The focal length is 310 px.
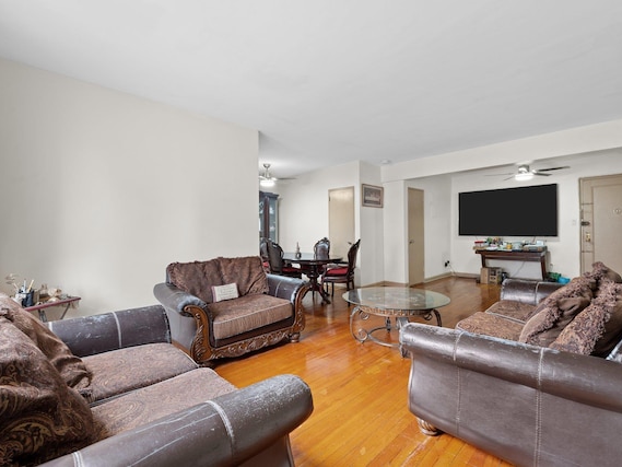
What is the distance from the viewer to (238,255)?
3930 mm

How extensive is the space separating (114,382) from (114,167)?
2.25m

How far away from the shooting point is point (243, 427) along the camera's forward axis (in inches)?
34.2

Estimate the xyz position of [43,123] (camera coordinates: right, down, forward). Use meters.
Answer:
(-2.28, -0.94, 2.60)

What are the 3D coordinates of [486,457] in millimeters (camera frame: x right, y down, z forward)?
(880, 1121, 1530)

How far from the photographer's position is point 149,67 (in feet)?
8.31

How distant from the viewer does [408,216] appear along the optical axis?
6.04m

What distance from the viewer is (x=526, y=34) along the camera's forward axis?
6.94 feet

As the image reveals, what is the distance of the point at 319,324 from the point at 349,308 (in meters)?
0.80

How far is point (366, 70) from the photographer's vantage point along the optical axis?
101 inches

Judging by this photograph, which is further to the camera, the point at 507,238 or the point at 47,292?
the point at 507,238

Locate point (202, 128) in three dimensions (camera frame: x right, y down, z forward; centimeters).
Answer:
(-127, -123, 358)

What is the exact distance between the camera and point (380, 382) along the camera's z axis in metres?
2.30

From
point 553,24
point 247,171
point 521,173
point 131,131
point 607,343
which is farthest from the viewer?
point 521,173

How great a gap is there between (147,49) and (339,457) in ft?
9.67

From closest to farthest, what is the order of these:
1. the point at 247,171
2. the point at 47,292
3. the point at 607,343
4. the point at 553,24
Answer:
the point at 607,343 → the point at 553,24 → the point at 47,292 → the point at 247,171

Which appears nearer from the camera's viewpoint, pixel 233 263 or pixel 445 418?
pixel 445 418

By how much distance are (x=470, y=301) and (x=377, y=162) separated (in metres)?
2.93

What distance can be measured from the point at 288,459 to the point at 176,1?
7.88 feet

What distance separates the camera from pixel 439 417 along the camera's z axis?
1.59m

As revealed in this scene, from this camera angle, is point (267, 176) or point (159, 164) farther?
point (267, 176)

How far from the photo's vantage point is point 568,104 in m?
3.24

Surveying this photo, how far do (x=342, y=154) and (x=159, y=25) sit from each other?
12.0 ft
